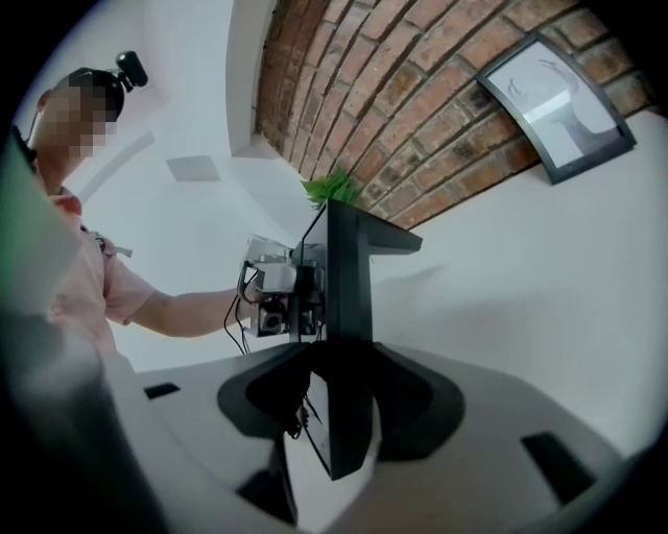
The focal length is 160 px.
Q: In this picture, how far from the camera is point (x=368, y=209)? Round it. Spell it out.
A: Nineteen inches.
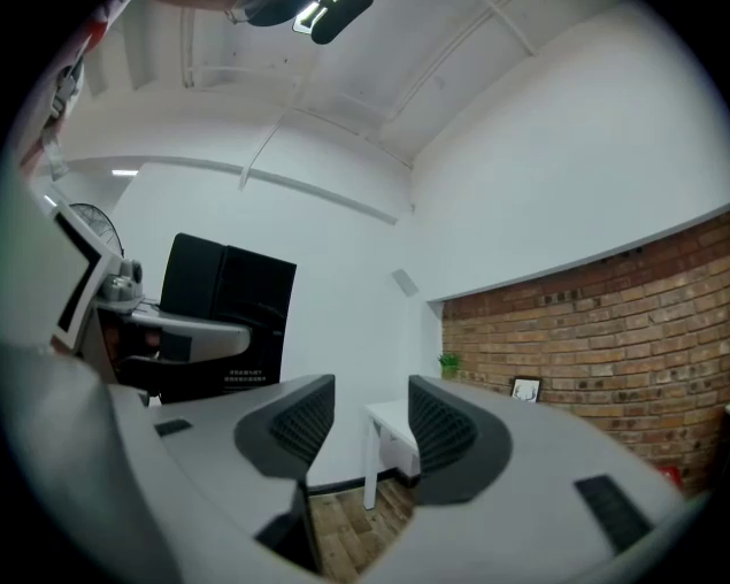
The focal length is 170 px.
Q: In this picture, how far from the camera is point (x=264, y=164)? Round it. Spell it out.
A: Forty-two inches.
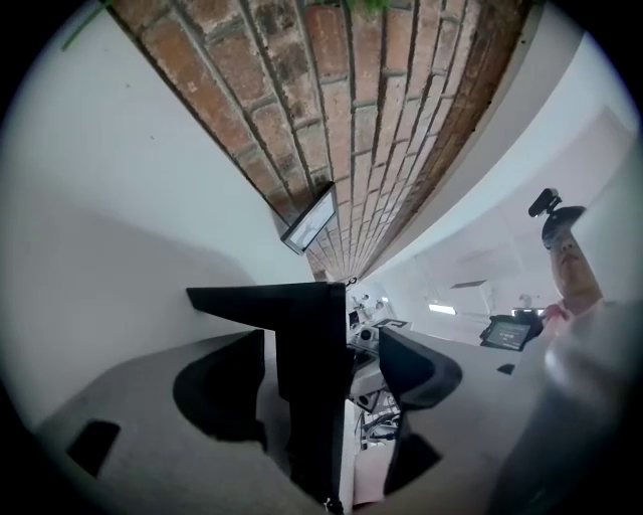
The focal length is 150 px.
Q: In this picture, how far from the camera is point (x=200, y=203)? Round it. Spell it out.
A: Six inches.
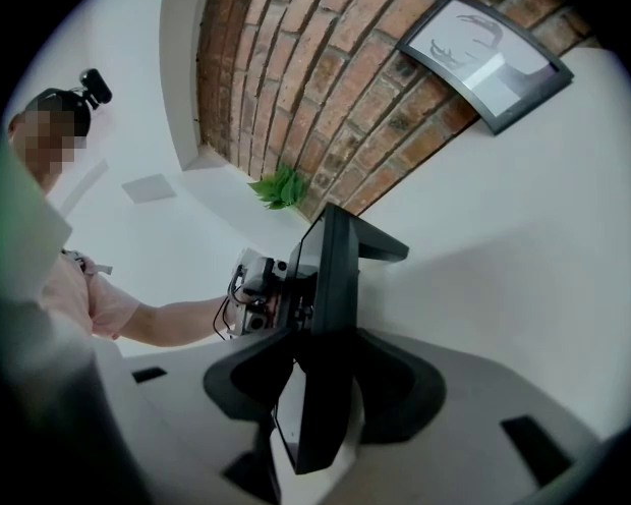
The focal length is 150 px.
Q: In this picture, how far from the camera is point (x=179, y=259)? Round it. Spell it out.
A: Nineteen inches.
